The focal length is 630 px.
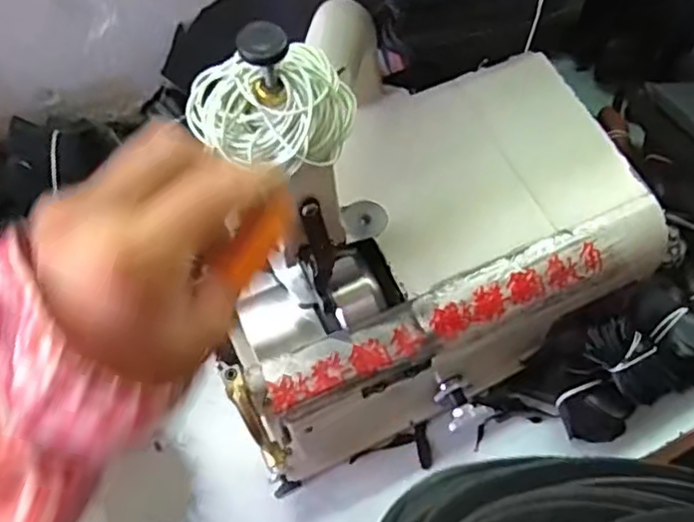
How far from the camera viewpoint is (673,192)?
0.583 meters

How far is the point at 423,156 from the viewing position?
535mm

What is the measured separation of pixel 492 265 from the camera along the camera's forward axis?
0.479 m

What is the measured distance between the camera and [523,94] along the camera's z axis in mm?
566

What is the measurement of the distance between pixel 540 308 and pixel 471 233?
8.1cm

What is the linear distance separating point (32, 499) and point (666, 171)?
61.6 cm

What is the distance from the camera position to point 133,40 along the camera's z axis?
62.4 centimetres

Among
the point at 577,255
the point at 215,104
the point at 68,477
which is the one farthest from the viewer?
the point at 577,255

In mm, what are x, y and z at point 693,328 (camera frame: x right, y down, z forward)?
(298, 58, 521)

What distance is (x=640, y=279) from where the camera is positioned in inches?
20.90

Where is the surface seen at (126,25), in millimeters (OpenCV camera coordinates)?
(-203, -217, 612)

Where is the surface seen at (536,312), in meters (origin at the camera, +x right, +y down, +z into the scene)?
(0.150, 0.041, 0.486)

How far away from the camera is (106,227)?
0.694ft

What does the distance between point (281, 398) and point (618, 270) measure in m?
0.283

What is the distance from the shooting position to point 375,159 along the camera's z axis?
53.9 cm

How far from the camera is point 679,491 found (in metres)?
0.333

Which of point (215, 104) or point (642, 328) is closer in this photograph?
point (215, 104)

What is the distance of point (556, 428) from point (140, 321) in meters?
0.448

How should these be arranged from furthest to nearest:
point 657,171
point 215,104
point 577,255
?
point 657,171
point 577,255
point 215,104

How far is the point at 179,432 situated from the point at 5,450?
36.6 centimetres

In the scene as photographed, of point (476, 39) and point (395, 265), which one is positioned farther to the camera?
point (476, 39)

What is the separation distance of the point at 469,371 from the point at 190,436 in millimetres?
254

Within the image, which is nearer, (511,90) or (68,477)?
(68,477)
